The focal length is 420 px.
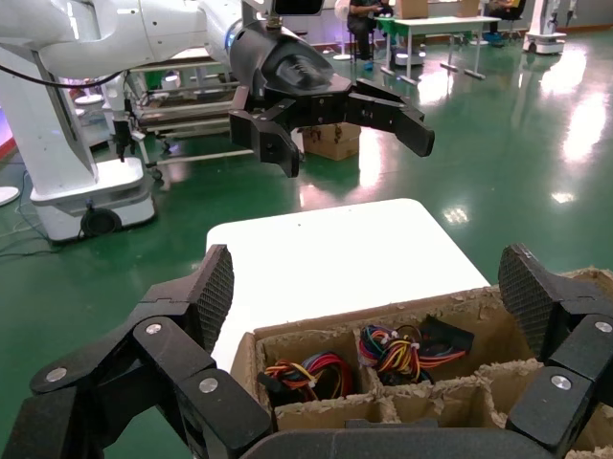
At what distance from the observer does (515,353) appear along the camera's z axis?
17.36 inches

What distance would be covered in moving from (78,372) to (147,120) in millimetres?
2625

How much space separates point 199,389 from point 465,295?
0.393 m

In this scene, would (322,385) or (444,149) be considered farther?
(444,149)

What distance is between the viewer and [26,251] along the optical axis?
6.816ft

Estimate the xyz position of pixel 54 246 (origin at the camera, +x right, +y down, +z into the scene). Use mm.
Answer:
(-1213, 82, 2097)

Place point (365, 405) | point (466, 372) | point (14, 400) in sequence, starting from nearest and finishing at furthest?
1. point (365, 405)
2. point (466, 372)
3. point (14, 400)

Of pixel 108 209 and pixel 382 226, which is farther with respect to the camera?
pixel 108 209

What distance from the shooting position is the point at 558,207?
2.159 m

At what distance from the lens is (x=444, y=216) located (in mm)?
2177

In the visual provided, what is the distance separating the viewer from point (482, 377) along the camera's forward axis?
1.173ft

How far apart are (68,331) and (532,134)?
3118mm

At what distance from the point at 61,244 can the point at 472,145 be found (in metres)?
2.594

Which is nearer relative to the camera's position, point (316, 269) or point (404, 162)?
point (316, 269)

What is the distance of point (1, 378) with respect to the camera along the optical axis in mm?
1446

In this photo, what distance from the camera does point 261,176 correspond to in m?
2.714

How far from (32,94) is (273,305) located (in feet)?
4.822

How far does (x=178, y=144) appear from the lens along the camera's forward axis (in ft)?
10.170

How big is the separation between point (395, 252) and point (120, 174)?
1602 mm

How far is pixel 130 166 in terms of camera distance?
214.0cm

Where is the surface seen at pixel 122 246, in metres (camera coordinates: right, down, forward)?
(-0.880, 0.081, 2.068)

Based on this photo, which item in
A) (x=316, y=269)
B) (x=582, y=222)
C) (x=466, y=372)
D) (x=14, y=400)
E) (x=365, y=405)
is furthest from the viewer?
(x=582, y=222)

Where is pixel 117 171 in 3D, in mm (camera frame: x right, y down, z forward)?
(-910, -280, 2089)
